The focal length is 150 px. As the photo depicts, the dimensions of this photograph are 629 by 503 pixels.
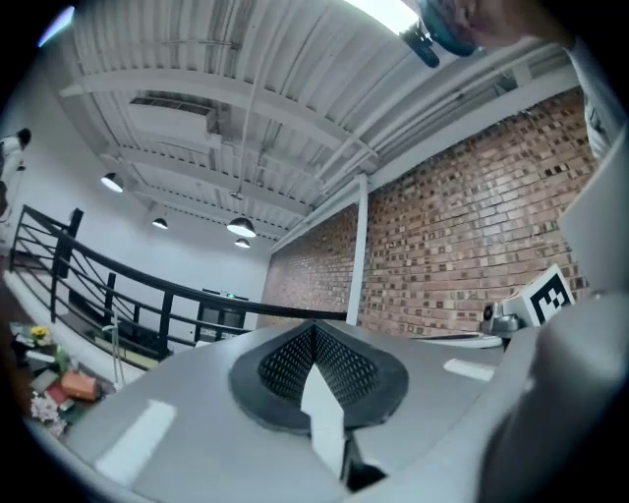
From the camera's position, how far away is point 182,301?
4339 millimetres

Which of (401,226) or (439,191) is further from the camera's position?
(401,226)

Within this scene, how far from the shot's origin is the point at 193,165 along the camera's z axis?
2.278 m

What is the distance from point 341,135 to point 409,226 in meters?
1.286

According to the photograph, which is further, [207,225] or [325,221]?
[207,225]

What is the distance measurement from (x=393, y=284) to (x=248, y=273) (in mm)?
5367

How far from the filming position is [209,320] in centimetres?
537.4

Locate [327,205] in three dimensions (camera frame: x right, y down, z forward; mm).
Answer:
(230, -715, 2381)

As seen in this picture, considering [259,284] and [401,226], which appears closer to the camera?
[401,226]

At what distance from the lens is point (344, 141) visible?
1.443m

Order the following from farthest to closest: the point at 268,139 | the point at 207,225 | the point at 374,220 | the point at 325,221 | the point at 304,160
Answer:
the point at 207,225
the point at 325,221
the point at 304,160
the point at 268,139
the point at 374,220

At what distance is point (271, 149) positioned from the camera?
6.206ft

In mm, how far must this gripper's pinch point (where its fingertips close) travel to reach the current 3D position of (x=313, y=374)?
710

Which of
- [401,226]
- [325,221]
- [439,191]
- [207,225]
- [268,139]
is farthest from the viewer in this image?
[207,225]

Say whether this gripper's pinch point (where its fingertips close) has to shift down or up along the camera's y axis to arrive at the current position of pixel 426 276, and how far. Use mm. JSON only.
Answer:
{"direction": "down", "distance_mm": 143}

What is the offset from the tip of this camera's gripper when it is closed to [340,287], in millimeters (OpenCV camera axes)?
(315, 411, 1635)

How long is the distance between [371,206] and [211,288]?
5.722m

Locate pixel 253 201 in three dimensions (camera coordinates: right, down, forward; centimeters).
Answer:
(-160.8, -125.4, 367.5)

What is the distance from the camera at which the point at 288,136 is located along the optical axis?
1.739m

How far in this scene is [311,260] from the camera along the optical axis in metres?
2.707

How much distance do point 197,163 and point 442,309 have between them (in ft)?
13.645

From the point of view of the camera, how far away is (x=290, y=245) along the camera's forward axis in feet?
13.985

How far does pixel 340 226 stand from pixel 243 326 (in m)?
6.322

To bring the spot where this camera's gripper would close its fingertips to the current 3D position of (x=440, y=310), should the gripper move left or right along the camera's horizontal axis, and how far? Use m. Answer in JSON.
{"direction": "right", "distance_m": 0.805}

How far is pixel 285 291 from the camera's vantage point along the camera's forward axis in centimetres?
350.4

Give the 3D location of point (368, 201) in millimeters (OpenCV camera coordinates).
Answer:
(662, -578, 1707)

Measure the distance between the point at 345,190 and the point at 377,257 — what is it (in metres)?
1.078
